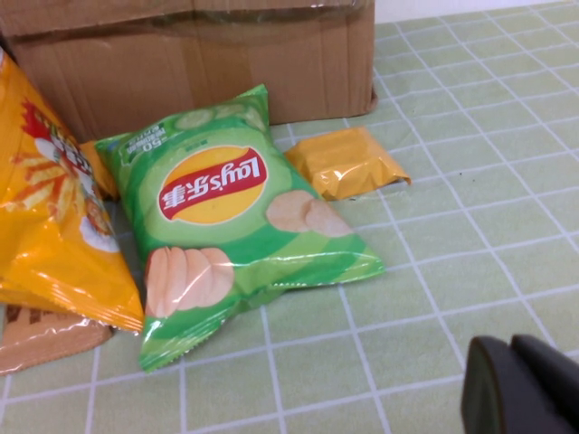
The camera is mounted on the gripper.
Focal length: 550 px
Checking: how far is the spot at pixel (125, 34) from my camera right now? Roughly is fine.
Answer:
411 mm
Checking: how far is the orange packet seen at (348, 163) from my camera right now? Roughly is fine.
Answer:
379 mm
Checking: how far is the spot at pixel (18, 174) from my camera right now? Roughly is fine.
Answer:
264 mm
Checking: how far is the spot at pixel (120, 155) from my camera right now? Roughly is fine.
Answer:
379 mm
